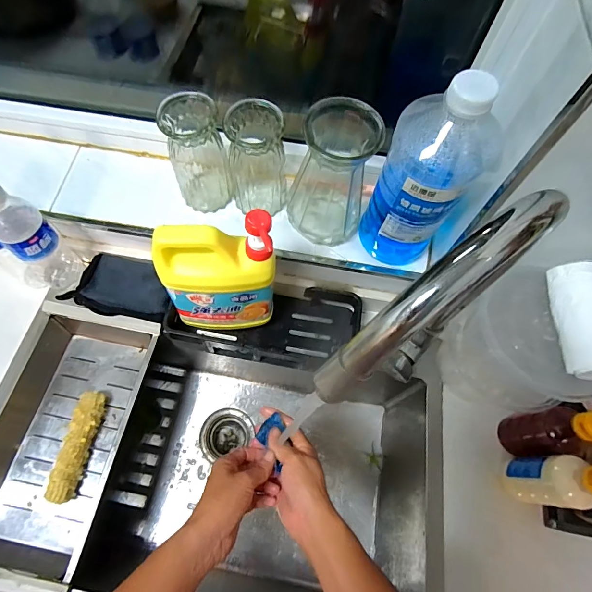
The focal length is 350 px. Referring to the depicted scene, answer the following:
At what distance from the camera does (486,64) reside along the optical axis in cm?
41.2

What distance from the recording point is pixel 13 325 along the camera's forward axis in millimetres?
592

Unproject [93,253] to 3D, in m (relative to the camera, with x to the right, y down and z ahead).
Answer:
(-0.356, -0.073, 0.604)

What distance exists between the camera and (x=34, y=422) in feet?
1.832

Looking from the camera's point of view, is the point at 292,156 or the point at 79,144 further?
the point at 79,144

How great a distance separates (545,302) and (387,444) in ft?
1.308

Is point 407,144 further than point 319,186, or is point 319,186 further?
point 319,186

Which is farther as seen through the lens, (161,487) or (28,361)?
(161,487)

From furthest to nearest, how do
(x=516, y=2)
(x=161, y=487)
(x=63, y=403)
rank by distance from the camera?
(x=161, y=487) > (x=63, y=403) > (x=516, y=2)

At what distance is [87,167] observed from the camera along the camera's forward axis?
23.39 inches

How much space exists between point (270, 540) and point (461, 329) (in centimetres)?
50.6

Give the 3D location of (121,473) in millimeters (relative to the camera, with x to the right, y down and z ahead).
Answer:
(-340, 345, 660)

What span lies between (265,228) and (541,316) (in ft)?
1.163

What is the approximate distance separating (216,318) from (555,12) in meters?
0.506

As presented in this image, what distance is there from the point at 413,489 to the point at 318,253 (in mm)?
399

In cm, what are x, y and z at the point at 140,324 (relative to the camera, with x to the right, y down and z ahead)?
(-25.6, 4.7, 56.5)

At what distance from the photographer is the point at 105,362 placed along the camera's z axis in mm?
615

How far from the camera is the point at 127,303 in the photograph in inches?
21.63

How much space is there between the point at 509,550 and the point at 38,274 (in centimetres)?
85.5

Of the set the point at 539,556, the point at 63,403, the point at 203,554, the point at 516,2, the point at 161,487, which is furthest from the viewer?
the point at 161,487

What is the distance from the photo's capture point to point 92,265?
573mm

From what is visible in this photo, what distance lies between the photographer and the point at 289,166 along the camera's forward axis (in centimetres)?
56.4

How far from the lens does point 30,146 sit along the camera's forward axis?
63.5 centimetres
